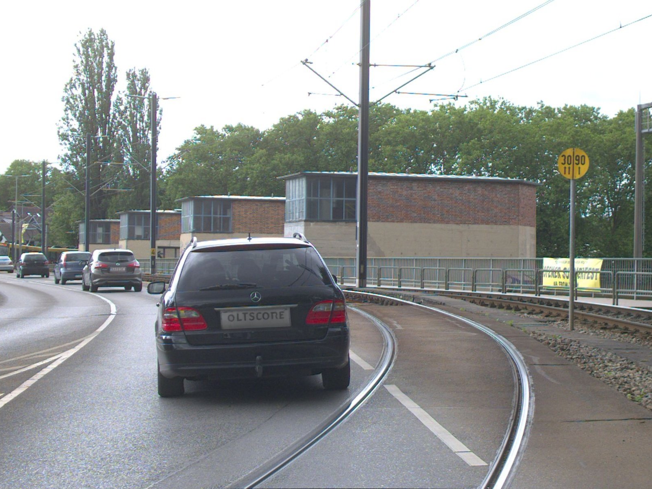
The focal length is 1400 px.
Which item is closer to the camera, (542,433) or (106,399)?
(542,433)

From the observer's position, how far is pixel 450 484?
28.4 ft

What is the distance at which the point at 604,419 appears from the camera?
37.4 feet

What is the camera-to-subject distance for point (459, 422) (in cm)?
1140

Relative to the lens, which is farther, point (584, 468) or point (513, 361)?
point (513, 361)

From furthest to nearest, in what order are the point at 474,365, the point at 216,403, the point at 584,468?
the point at 474,365
the point at 216,403
the point at 584,468

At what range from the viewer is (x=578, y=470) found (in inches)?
352

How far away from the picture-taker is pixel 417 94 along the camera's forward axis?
1602 inches

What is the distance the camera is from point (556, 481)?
28.2ft

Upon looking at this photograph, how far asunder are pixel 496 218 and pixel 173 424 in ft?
206

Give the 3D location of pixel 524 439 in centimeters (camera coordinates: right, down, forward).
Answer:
(148, 144, 1043)

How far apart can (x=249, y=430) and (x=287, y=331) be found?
846mm

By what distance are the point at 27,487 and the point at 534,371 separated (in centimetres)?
794

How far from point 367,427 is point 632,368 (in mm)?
6263

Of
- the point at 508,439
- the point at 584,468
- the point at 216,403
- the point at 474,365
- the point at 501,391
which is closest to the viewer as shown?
the point at 584,468

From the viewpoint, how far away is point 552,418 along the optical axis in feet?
37.4

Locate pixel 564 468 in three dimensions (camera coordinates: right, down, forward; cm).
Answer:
(154, 143, 899)

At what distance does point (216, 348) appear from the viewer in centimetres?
1119

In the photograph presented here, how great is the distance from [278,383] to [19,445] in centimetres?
207

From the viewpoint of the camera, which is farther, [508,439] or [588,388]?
[588,388]

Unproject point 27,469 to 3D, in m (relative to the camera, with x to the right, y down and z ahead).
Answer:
(-2.05, 1.54, 9.61)

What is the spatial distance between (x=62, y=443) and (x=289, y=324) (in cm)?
200

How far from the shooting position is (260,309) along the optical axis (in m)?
11.2
